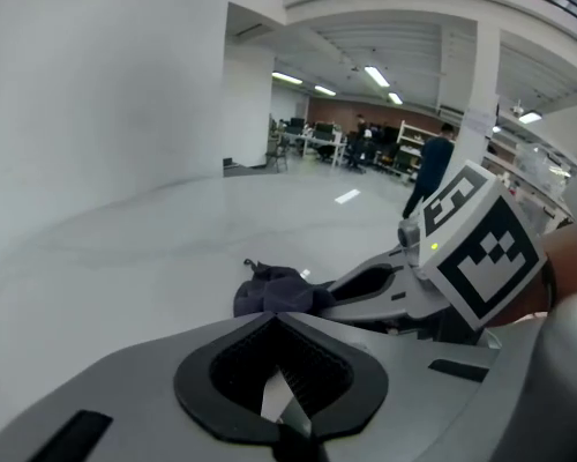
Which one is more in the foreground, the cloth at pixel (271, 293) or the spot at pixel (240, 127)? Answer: cloth at pixel (271, 293)
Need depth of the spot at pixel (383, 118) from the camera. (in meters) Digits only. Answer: 4.614
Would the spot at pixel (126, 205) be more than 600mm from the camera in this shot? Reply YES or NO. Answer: NO
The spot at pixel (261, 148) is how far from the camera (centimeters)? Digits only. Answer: 392.6
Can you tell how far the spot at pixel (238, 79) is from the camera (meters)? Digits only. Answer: 2.639
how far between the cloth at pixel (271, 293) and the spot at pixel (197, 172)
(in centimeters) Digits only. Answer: 47.3
